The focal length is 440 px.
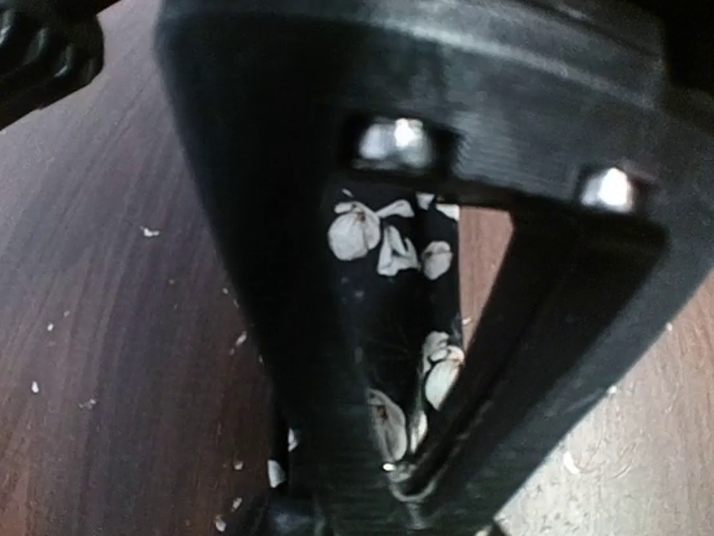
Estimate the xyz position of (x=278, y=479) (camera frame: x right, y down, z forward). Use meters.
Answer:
(-0.020, 0.053, 0.100)

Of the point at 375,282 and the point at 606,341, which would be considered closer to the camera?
the point at 606,341

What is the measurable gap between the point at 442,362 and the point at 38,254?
0.504ft

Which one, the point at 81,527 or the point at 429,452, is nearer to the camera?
the point at 429,452

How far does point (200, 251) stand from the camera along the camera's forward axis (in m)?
0.136

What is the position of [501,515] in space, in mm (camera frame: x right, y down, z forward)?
(36, 61, 92)

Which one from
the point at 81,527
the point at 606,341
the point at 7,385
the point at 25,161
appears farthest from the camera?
the point at 25,161

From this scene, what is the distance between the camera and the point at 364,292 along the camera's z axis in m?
0.118

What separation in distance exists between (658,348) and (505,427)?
0.094 metres

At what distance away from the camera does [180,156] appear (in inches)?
6.31

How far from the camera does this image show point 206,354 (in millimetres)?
118

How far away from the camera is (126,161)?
6.38 inches

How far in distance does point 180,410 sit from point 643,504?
0.129 metres

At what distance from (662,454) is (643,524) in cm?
2.1

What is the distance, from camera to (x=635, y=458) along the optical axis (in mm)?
95

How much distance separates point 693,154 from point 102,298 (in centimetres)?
15.4

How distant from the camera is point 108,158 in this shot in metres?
0.165

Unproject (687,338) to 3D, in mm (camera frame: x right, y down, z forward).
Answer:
(105, 22, 110)

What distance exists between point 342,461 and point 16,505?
124 mm

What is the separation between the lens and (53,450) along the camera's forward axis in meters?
0.103

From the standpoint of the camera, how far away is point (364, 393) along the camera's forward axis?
0.044 metres

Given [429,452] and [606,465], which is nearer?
[429,452]

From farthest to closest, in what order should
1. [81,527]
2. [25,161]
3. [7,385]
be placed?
[25,161] → [7,385] → [81,527]
